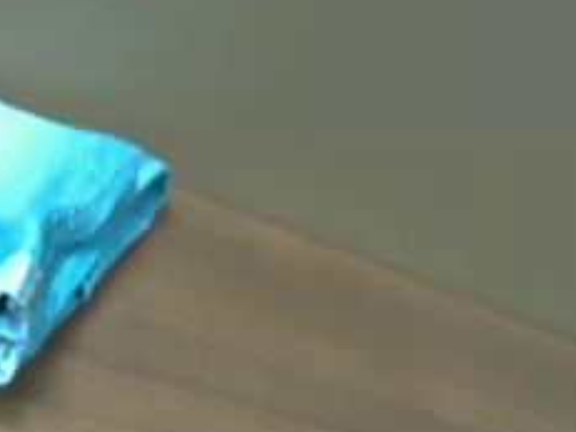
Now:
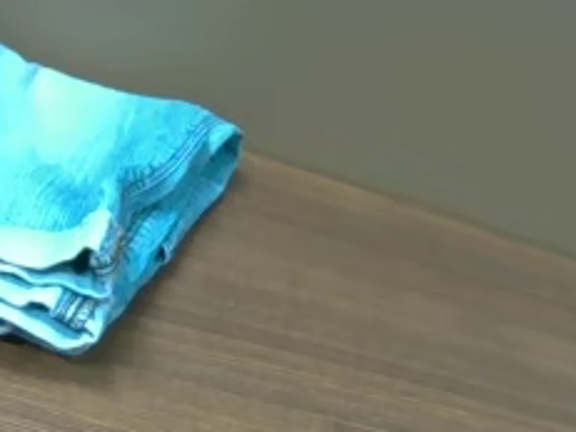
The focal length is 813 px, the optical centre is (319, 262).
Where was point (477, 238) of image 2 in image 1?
[390, 283]
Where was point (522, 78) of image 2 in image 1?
[440, 137]
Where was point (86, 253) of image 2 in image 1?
[3, 297]
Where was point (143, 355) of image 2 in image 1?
[55, 393]
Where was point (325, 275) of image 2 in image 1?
[239, 317]
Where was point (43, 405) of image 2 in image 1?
out of view
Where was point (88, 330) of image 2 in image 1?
[1, 370]
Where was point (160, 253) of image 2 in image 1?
[80, 291]
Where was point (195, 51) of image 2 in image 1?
[129, 88]
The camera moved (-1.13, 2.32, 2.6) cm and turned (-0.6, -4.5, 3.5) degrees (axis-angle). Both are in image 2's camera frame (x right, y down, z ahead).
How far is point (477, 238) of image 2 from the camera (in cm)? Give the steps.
Match in image 1: (390, 283)
Lens distortion: small
Without the rotation = (390, 283) rotated by (0.6, 4.5, -3.5) degrees = (456, 268)
Parallax in y = 268 − 238 = 30 px
Pixels from centre = 268 − 262 = 6 px
Depth = (focal length × move down − pixels from centre × move ahead) / parallax = (813 × 2.32 − 6 × 2.6) / 30 = (1886.16 − 15.6) / 30 = 1870.56 / 30 = 62.4 cm
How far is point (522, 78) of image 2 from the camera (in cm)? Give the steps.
Match in image 1: (440, 137)
Lens distortion: small
Without the rotation = (440, 137) rotated by (0.6, 4.5, -3.5) degrees = (498, 117)
Parallax in y = 117 − 78 = 39 px
Pixels from centre = 117 − 262 = -145 px
Depth = (focal length × move down − pixels from centre × move ahead) / parallax = (813 × 2.32 − (-145) × 2.6) / 39 = (1886.16 − (-377)) / 39 = 2263.16 / 39 = 58.0 cm
